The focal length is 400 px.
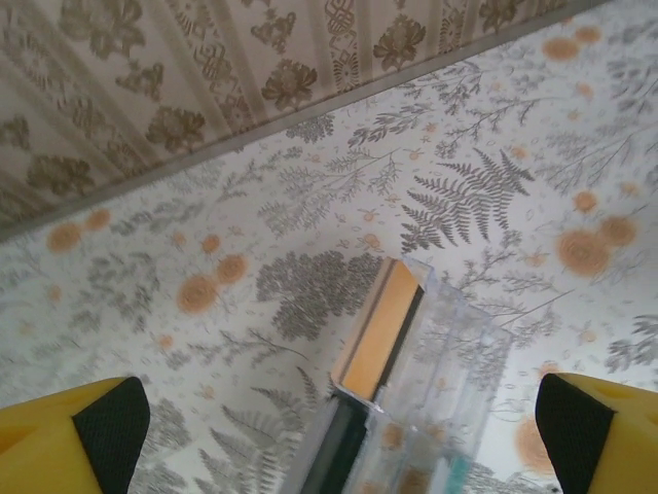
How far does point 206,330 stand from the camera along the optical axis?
1.236 feet

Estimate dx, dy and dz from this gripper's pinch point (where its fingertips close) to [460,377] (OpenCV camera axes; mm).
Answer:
(105, 74, 239)

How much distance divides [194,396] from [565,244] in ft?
1.199

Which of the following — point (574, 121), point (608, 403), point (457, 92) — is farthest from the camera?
point (457, 92)

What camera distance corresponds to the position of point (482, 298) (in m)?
0.359

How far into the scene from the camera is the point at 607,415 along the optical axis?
7.0 centimetres

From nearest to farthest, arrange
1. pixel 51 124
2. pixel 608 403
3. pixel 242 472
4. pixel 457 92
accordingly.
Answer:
1. pixel 608 403
2. pixel 242 472
3. pixel 51 124
4. pixel 457 92

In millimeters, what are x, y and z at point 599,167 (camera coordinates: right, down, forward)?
(270, -81, 401)

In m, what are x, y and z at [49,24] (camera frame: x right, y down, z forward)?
(-0.234, -0.185, 0.329)

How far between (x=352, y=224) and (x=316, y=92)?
0.191 metres

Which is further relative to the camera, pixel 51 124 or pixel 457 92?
pixel 457 92

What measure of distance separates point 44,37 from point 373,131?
317 millimetres

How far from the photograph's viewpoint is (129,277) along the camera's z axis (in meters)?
0.411

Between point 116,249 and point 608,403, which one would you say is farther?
point 116,249

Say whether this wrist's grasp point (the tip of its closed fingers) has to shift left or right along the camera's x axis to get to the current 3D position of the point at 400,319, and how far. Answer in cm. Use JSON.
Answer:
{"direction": "right", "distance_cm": 4.2}

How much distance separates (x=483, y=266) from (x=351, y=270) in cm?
12.4

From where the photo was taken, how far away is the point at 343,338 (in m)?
0.358

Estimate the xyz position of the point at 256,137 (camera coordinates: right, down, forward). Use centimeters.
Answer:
(-8.9, -12.9, 47.0)

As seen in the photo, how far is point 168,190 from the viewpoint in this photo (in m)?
0.453

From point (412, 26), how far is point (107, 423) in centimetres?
49.9

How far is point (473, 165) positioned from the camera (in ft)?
1.375

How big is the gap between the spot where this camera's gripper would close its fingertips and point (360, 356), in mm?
145

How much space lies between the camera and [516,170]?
0.410 meters

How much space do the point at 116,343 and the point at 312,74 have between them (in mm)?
356

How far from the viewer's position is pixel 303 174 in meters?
0.440

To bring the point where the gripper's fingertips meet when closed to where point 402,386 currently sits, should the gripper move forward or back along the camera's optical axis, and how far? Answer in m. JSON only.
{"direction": "forward", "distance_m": 0.242}
